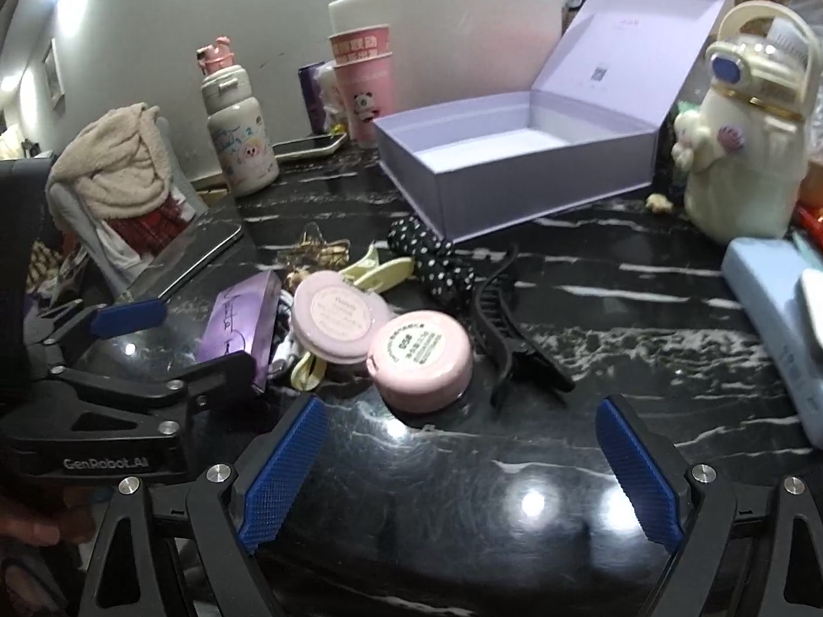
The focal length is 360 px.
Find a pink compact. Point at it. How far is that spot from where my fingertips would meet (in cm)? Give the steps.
Where the fingertips would meet: at (465, 392), depth ≈ 12.9 cm
Pink compact: at (418, 362), depth ≈ 15.8 cm
Ahead = object depth - fingertip depth = 15.8 - 12.9 = 2.9 cm
Right of the fingertips ≈ -2.1 cm
Down from the fingertips ≈ -0.6 cm
Distance = sqrt(ahead^2 + right^2 + down^2) = sqrt(2.9^2 + (-2.1)^2 + (-0.6)^2) = 3.6 cm
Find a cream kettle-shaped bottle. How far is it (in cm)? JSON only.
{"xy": [235, 122], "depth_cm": 35.3}
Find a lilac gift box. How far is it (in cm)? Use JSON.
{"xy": [242, 317], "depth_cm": 18.4}
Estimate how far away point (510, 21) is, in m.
0.383
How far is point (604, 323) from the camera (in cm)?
19.3
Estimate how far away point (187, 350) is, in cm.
20.9
